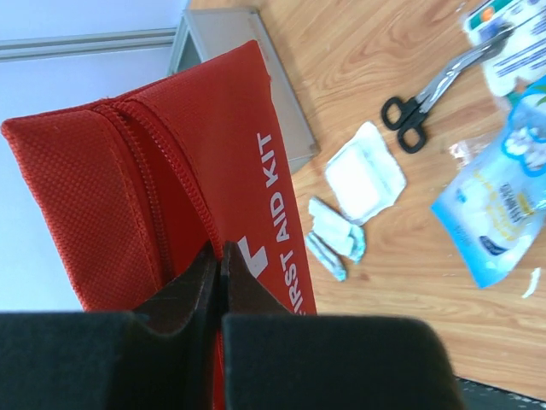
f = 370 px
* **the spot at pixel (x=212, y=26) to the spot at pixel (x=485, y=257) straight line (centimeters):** 43.6
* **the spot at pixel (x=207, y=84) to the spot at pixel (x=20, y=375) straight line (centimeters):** 12.6
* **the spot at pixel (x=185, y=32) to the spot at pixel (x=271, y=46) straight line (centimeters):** 13.1
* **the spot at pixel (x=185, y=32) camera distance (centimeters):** 53.5
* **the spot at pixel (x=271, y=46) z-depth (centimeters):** 54.6
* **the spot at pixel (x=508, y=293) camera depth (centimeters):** 35.5
